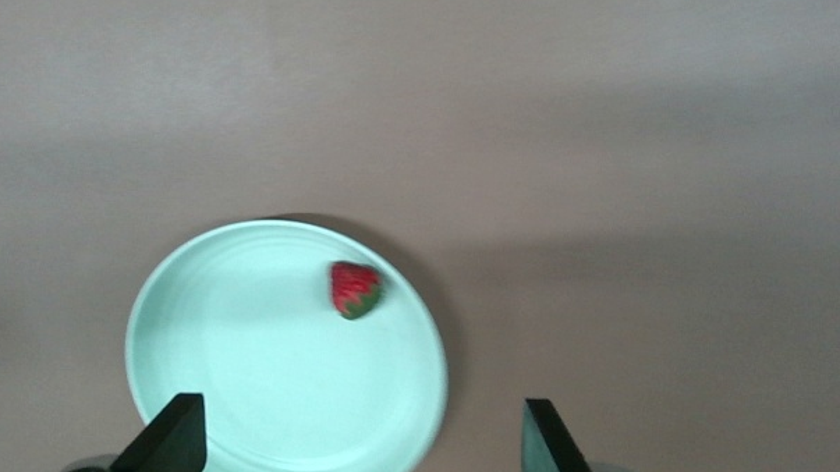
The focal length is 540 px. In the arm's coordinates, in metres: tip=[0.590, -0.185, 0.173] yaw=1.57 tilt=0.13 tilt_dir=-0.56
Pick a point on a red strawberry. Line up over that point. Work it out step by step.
Red strawberry: at (355, 281)
Where the gripper would land: (398, 282)
Error right in the image ≈ -0.024 m
Error up in the image ≈ 0.000 m
Image right, in the arm's axes = (cos(yaw), sin(yaw)) = (cos(1.57), sin(1.57)) = (0.001, 1.000)
Image up, in the arm's axes = (-sin(yaw), cos(yaw)) = (-1.000, 0.001)
Move = error right × image right + error up × image up = -0.024 × (0.001, 1.000) + 0.000 × (-1.000, 0.001) = (0.000, -0.024) m
New position = tip + move = (0.590, -0.185) + (0.000, -0.024) = (0.590, -0.209) m
Length of the move = √(0.000² + (-0.024)²) = 0.024 m
Lined up before moving (within 0.02 m)? 0.024 ≥ 0.02, so no
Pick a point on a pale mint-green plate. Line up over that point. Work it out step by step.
Pale mint-green plate: at (325, 403)
Where the gripper would land: (398, 282)
Error right in the image ≈ -0.052 m
Error up in the image ≈ -0.092 m
Image right, in the arm's axes = (cos(yaw), sin(yaw)) = (cos(1.57), sin(1.57)) = (0.001, 1.000)
Image up, in the arm's axes = (-sin(yaw), cos(yaw)) = (-1.000, 0.001)
Move = error right × image right + error up × image up = -0.052 × (0.001, 1.000) + (-0.092) × (-1.000, 0.001) = (0.092, -0.052) m
New position = tip + move = (0.590, -0.185) + (0.092, -0.052) = (0.682, -0.237) m
Length of the move = √(0.092² + (-0.052)²) = 0.106 m
Lined up before moving (within 0.02 m)? 0.106 ≥ 0.02, so no
